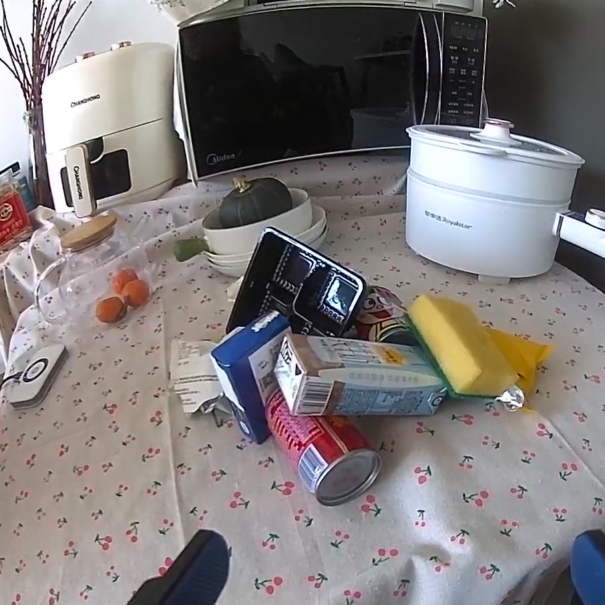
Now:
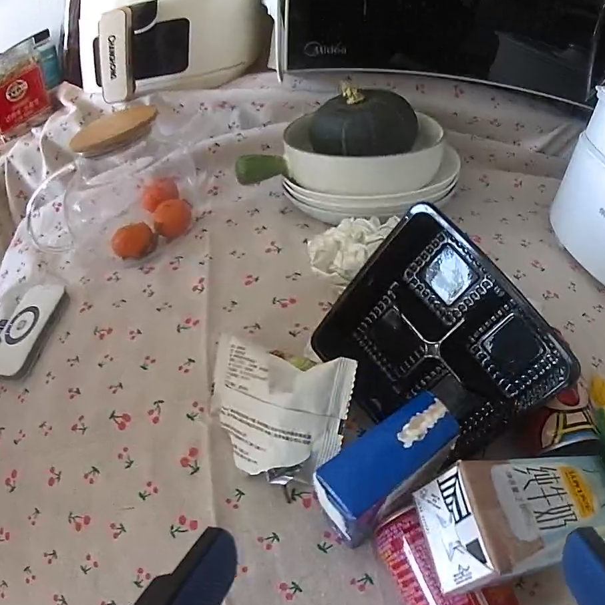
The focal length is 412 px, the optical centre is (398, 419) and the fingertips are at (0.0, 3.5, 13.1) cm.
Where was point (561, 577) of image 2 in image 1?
[410, 432]
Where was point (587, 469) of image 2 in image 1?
[402, 349]
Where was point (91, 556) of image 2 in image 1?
[88, 487]
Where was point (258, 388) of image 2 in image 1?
[194, 358]
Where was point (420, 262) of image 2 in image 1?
[280, 268]
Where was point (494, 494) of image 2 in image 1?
[307, 344]
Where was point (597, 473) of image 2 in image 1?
[413, 352]
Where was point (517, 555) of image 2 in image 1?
[320, 366]
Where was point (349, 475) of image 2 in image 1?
[227, 356]
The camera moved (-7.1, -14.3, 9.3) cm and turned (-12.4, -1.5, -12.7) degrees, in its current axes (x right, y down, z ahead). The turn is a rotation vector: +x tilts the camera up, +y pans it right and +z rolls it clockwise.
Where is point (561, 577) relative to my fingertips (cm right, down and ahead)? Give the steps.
Same point in image 1: (410, 432)
Lens distortion: too large to triangulate
Depth ≈ 21.0 cm
Right of the camera ≈ 9.3 cm
Down from the camera ≈ 9.1 cm
From the fingertips = (right, down, depth) - fingertips = (9.3, 9.1, 21.0) - (0.0, 3.5, 13.1) = (9.3, 5.6, 7.9) cm
Would the fingertips close on that exact spot? no
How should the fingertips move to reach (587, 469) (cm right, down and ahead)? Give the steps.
Same point in image 1: (402, 349)
Lens distortion: large, but it has little effect on this depth
Corrected for the turn = (402, 349) rotated by (12.4, 1.5, 12.7) degrees = (440, 257)
Shift in y = 257 - 469 = -212 px
Pixels from centre = 257 - 419 = -162 px
Depth = (focal length * move down - pixels from centre * move ahead) / shift = (412 * (-14.3) - (-162) * 9.3) / (-212) = (-5891.6 - (-1506.6)) / (-212) = -4385 / (-212) = 20.7 cm
Right of the camera ≈ 10.3 cm
Down from the camera ≈ 2.7 cm
From the fingertips = (right, down, depth) - fingertips = (10.3, 2.7, 20.7) - (0.0, 3.5, 13.1) = (10.3, -0.8, 7.6) cm
Would the fingertips close on that exact spot? no
